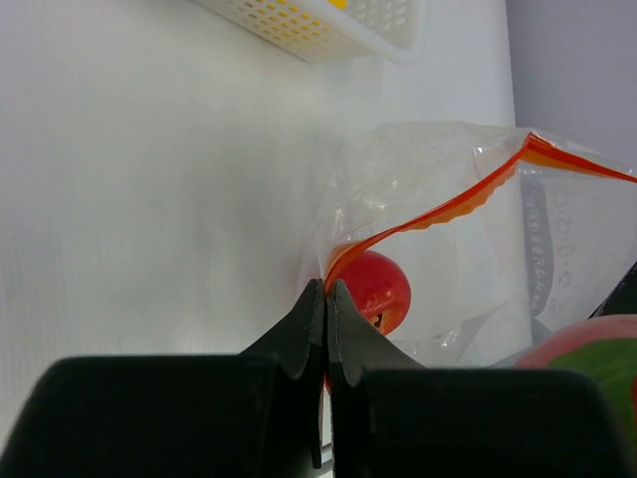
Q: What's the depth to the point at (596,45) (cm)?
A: 61.8
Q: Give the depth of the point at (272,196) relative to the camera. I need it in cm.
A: 33.9
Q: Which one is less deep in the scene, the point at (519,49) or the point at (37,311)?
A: point at (37,311)
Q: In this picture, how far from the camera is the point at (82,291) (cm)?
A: 24.2
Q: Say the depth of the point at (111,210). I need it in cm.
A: 25.6
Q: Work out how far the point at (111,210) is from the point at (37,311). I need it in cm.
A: 7.4
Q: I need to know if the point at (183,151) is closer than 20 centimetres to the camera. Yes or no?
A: No.
